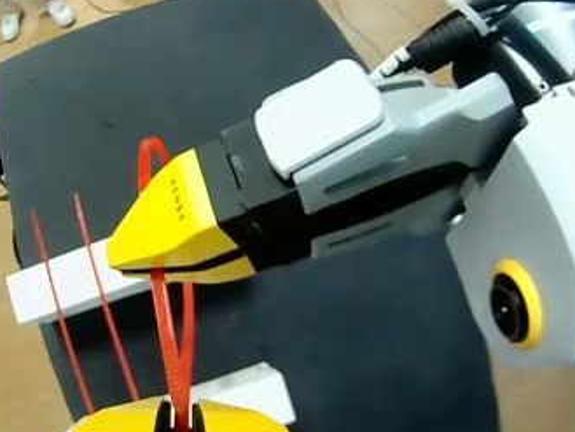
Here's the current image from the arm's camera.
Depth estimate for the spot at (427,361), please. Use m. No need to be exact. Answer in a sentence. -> The z-distance from the camera to the spot at (427,361) is 0.56 m.
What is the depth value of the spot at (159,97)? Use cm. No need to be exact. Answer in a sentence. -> The spot at (159,97) has a depth from the camera of 58 cm.
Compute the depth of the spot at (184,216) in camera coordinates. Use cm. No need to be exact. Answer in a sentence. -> Relative to the camera, the spot at (184,216) sits at a depth of 10 cm.
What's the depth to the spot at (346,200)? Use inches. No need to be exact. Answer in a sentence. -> The distance from the camera to the spot at (346,200) is 4 in.
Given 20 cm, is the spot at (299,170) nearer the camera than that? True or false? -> True.
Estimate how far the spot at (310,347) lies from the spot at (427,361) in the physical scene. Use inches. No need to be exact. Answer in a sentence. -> Measured point to point, the spot at (427,361) and the spot at (310,347) are 8 in apart.
